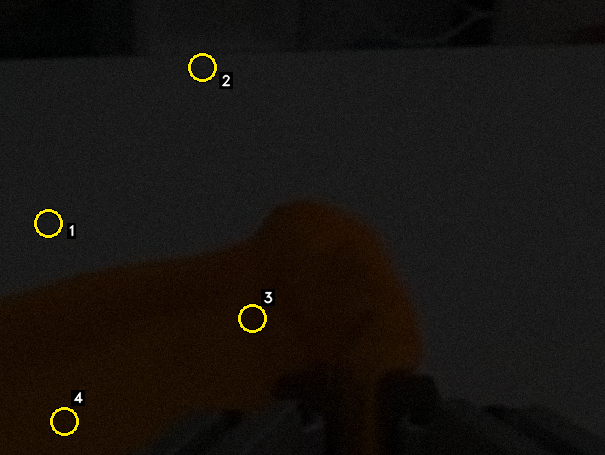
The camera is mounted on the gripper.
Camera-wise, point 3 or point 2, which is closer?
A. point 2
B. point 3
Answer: B
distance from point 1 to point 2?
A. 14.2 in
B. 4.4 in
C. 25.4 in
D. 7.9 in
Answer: D
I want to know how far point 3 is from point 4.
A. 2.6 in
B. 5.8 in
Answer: A
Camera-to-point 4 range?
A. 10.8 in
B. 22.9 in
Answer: A
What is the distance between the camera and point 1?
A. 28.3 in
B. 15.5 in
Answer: B
